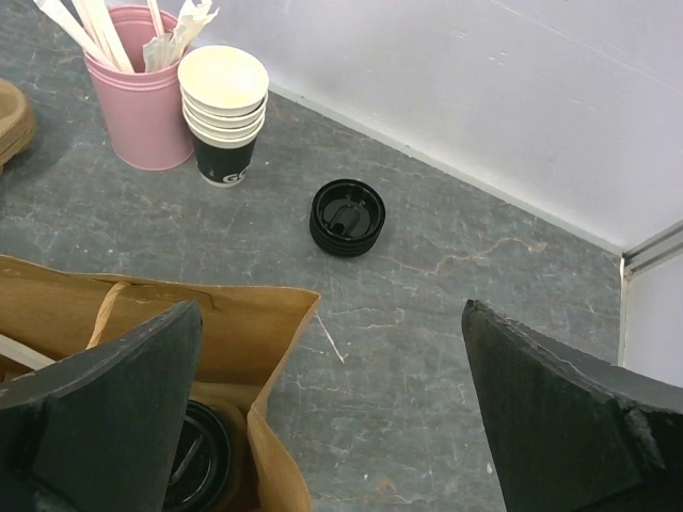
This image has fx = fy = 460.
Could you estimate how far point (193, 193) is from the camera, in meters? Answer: approx. 0.582 m
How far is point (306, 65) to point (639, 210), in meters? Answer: approx. 0.525 m
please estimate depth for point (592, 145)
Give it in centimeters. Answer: approx. 60.8 cm
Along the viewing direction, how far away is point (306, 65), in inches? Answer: approx. 26.4 in
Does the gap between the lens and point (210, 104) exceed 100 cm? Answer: no
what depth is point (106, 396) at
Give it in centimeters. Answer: approx. 8.7 cm
